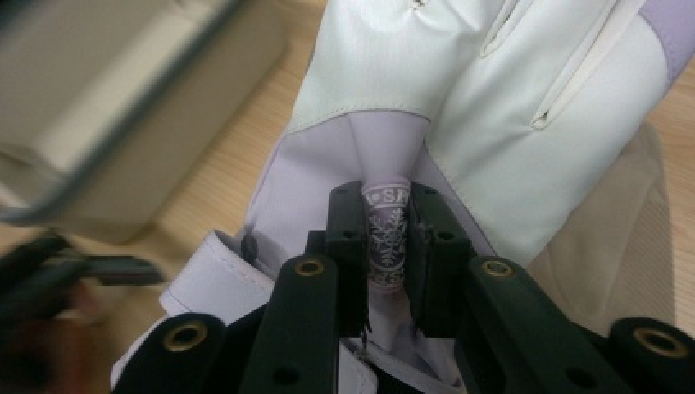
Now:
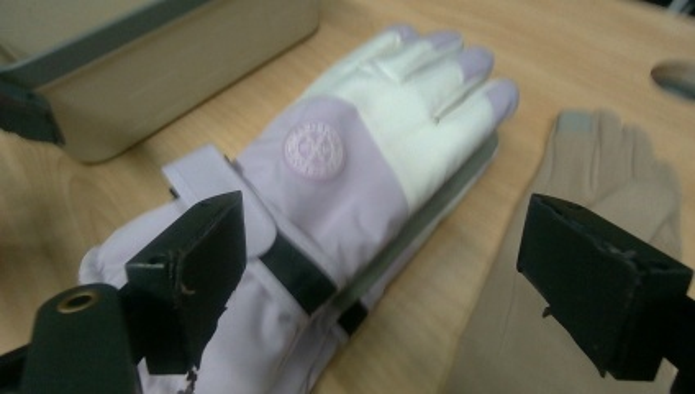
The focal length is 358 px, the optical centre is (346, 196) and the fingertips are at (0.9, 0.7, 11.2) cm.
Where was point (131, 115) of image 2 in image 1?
[147, 191]
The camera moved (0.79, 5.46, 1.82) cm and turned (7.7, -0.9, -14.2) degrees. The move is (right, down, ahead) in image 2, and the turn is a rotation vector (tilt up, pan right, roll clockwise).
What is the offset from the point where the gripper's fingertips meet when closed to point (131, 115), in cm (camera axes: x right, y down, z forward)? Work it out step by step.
In image 1: (147, 191)
Lens distortion: small
With the camera's turn undone = (147, 191) rotated by (-7.7, 0.9, 14.2) degrees = (156, 191)
Parallax in y = 191 - 115 = 76 px
Pixels from centre = 191 - 196 = -5 px
Depth = (focal length * move down - pixels from centre * move ahead) / parallax = (358 * 5.46 - (-5) * 1.82) / 76 = (1954.68 - (-9.1)) / 76 = 1963.78 / 76 = 25.8 cm
Right of the camera ≈ -15.7 cm
Down from the camera ≈ -5.9 cm
Offset = (right, down, depth) - fingertips = (-15.7, -5.9, 25.8) - (0.9, 0.7, 11.2) = (-16.6, -6.6, 14.6) cm
If I closed now, would that point be between the fingertips? no
